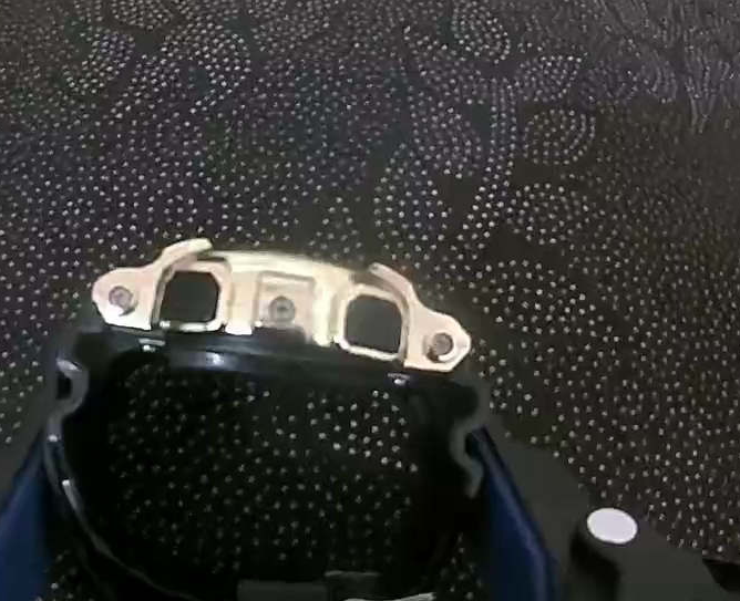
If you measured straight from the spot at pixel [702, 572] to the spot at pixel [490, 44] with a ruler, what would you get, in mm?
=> Approx. 151 millimetres.
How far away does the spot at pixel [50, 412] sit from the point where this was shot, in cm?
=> Approx. 9.2 centimetres.
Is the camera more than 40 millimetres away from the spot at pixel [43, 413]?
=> Yes.
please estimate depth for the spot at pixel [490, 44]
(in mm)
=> Approx. 181 millimetres.
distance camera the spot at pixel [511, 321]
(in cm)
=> Approx. 13.8 centimetres.
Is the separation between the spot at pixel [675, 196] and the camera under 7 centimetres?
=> No.
